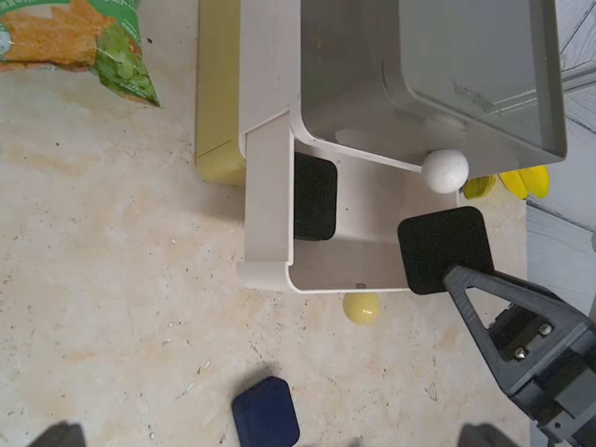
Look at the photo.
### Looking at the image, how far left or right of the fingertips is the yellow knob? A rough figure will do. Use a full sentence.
The lateral offset of the yellow knob from the gripper fingertips is 7 cm to the right.

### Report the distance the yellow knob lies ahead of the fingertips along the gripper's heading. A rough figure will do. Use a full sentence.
The forward distance from the fingertips along the gripper's pointing direction to the yellow knob is 18 cm.

